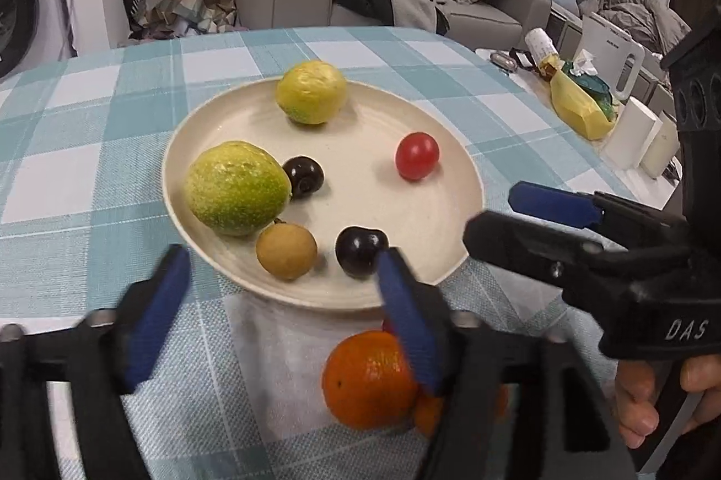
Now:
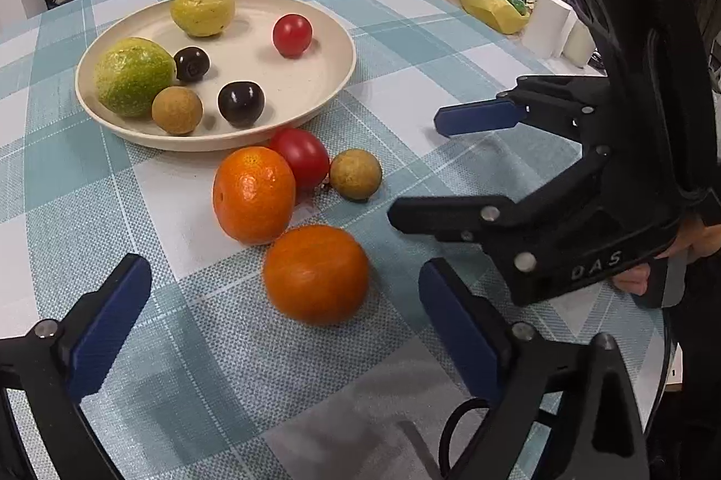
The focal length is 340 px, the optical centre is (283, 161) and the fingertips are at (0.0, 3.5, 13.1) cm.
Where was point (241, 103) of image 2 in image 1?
[362, 252]
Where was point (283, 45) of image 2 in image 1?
[406, 168]
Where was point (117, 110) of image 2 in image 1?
[212, 227]
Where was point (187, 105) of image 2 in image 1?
[302, 252]
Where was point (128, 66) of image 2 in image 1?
[237, 187]
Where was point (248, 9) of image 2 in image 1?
[364, 106]
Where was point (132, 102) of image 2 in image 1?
[234, 227]
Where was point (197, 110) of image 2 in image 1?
[311, 255]
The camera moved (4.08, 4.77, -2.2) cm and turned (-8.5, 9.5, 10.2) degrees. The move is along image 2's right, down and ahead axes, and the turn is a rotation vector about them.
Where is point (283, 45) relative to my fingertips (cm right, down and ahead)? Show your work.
Same point in image 1: (406, 168)
Lens distortion: too large to triangulate
Depth by eye ~ 23.8 cm
Right of the camera ~ 0.0 cm
Down from the camera ~ -8.5 cm
From the fingertips = (right, down, depth) - fingertips = (0.0, -8.5, 23.8) - (0.0, 3.5, 13.1) = (0.0, -12.0, 10.7) cm
Is that point where the fingertips would close? no
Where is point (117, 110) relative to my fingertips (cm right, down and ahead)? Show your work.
Same point in image 1: (212, 227)
Lens distortion: too large to triangulate
Depth by eye ~ 18.3 cm
Right of the camera ~ -9.9 cm
Down from the camera ~ -3.0 cm
From the fingertips = (right, down, depth) - fingertips = (-9.9, -3.0, 18.3) - (0.0, 3.5, 13.1) = (-9.9, -6.5, 5.2) cm
Is that point where the fingertips would close? no
